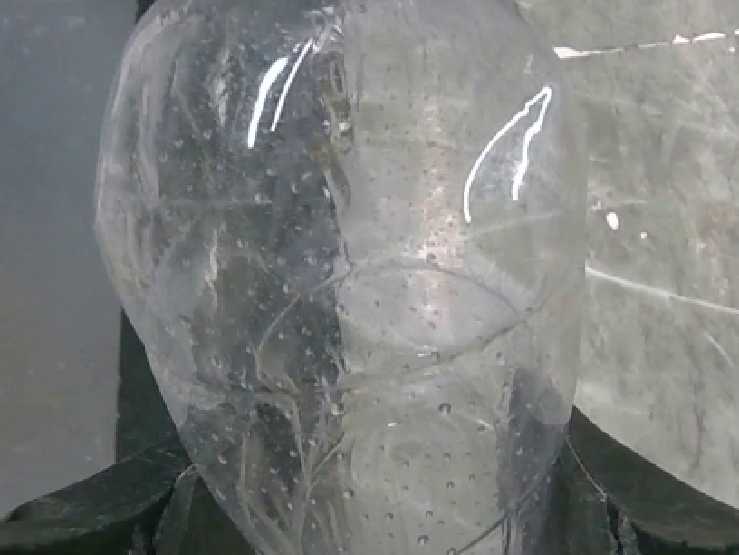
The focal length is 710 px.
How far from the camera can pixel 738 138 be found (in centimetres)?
30.7

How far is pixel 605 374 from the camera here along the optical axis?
12.01 inches

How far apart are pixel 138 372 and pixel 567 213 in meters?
0.23

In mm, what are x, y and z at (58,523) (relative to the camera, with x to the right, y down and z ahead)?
(-32, 25, 74)

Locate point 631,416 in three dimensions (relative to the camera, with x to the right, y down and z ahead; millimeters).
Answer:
(113, 60, 298)

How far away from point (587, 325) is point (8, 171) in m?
0.34

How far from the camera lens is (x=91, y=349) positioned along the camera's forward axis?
38.5 centimetres

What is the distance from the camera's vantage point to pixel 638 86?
1.070 feet

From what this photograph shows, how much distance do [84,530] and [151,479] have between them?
0.065 ft

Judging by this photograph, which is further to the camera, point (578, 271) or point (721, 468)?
point (578, 271)

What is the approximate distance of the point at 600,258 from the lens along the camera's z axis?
316 mm

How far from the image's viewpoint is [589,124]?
1.082ft

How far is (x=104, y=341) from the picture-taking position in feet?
1.26

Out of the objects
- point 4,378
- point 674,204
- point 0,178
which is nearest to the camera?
point 674,204

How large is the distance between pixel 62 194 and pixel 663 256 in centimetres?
32.1

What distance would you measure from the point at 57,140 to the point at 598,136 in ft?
0.98

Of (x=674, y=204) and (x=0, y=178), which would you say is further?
(x=0, y=178)

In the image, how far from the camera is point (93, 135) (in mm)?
414

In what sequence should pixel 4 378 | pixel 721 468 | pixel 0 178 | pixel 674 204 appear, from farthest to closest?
1. pixel 0 178
2. pixel 4 378
3. pixel 674 204
4. pixel 721 468

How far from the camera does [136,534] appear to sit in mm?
71

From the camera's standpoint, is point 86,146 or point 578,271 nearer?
point 578,271

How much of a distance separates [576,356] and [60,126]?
1.032 ft

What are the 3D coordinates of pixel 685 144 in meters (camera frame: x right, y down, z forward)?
(0.144, -0.061, 0.314)
